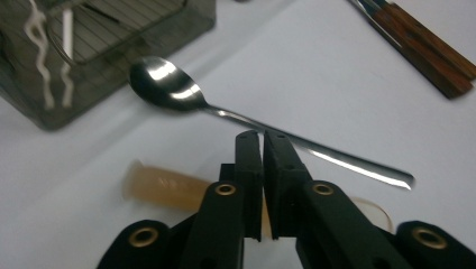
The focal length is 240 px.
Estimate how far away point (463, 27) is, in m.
0.224
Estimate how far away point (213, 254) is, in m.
0.048
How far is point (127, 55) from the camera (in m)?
0.153
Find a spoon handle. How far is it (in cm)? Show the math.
Location: (387, 175)
Edges: (203, 110), (413, 183)
Apparent span = √((413 − 203)² + (183 − 110)²) = 222 px
Actual span ≈ 13.6 cm
Distance = focal length × actual span ÷ apparent span = 240 × 13.6 ÷ 222 = 14.7 cm
